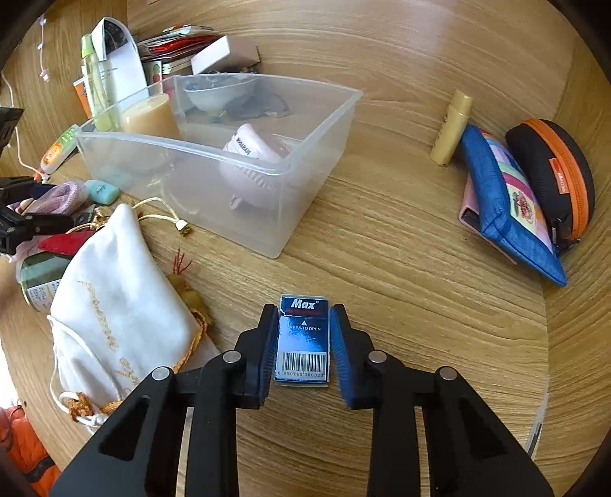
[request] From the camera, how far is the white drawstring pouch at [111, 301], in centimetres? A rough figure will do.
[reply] That's 8 centimetres.
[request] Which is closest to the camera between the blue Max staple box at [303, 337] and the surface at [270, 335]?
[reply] Closer: the surface at [270, 335]
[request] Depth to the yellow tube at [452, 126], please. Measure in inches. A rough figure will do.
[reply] About 8 inches.
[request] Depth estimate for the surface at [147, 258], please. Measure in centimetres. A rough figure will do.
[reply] 9 centimetres.
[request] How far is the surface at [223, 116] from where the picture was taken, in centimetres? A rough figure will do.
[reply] Around 25 centimetres.
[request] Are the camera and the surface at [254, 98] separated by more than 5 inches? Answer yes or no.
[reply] Yes
